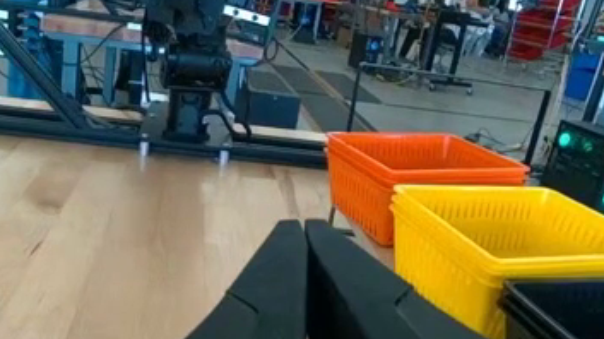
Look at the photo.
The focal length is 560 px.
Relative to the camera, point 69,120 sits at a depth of 740mm.
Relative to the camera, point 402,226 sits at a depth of 408mm.
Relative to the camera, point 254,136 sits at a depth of 845mm.
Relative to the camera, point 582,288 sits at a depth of 338mm.
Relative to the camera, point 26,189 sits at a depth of 564mm.
